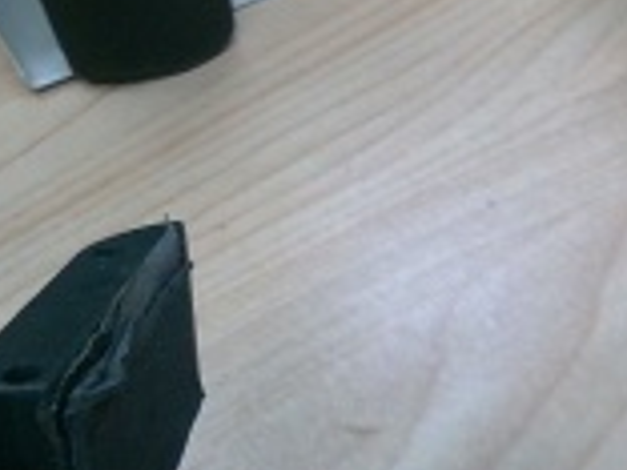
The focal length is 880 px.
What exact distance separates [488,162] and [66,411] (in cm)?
12.0

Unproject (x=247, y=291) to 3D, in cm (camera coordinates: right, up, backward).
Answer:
(-1.2, -1.0, -16.1)

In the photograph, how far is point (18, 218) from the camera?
17.8cm

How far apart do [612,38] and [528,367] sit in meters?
0.087

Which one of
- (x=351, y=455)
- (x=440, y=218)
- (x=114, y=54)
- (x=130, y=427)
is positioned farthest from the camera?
(x=114, y=54)

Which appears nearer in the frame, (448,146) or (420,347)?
(420,347)

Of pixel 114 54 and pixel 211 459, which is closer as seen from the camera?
pixel 211 459

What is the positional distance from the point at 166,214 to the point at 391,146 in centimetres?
4.7

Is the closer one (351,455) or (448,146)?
(351,455)

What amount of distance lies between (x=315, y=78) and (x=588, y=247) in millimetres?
71

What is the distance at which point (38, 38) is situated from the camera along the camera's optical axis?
0.207 meters

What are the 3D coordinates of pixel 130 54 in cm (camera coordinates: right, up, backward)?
(-3.7, 3.7, -19.1)

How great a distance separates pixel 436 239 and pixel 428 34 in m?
0.058

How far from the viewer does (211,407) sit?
0.147 m

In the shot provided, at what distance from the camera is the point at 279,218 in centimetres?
17.1

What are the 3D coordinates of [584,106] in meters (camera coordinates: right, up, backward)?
(0.057, 0.027, -0.181)

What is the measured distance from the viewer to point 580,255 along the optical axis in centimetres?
15.8

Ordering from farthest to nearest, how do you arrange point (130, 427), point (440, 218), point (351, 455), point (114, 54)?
point (114, 54) → point (440, 218) → point (351, 455) → point (130, 427)

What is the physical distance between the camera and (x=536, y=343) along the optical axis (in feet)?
0.485

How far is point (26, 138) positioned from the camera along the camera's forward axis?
191 mm

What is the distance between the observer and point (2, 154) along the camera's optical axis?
0.189 metres

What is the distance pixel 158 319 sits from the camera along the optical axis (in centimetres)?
8.7

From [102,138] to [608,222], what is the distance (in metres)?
0.104
